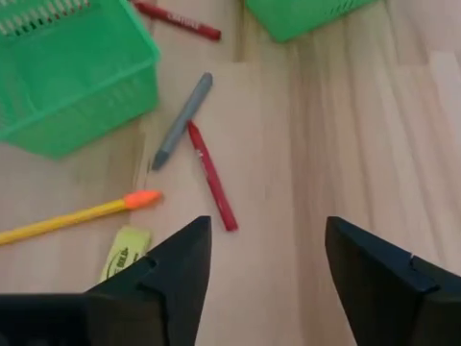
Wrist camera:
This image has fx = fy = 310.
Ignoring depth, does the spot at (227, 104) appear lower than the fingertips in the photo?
no

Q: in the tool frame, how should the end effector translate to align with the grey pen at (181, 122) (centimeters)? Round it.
5 centimeters to the left; 1 centimeter up

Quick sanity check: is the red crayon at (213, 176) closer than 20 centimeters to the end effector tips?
yes

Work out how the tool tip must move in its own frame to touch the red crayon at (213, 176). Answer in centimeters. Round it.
3 centimeters to the left, 2 centimeters down, 11 centimeters forward

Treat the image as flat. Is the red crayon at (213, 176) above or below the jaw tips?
above

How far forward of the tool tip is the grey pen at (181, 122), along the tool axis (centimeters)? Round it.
13 centimeters

